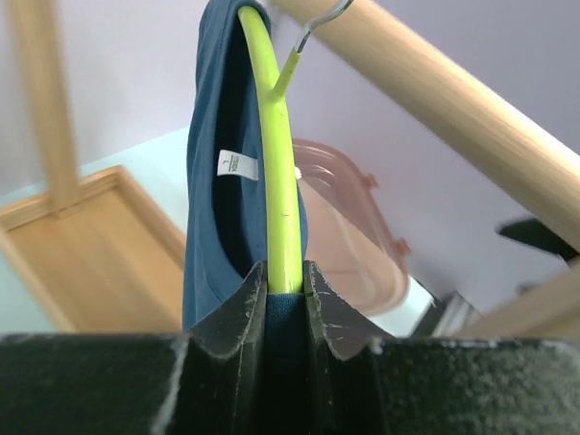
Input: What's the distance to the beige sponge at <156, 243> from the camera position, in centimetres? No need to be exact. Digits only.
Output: Not found.
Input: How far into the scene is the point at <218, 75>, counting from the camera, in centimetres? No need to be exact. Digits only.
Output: 19
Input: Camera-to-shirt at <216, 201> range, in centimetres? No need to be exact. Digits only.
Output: 18
